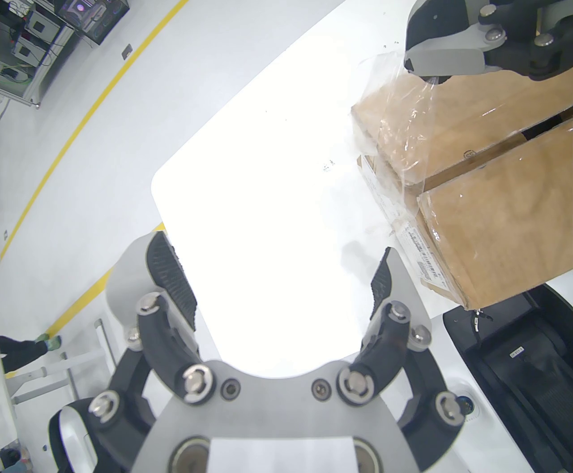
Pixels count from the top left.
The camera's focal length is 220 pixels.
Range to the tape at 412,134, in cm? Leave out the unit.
20

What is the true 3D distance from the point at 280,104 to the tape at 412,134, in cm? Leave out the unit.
33

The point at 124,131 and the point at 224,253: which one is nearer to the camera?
point at 224,253

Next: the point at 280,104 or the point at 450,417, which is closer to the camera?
point at 450,417

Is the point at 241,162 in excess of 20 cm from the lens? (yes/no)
Yes

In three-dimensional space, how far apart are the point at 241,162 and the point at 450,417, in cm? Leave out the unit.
49

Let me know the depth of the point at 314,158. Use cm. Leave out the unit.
42

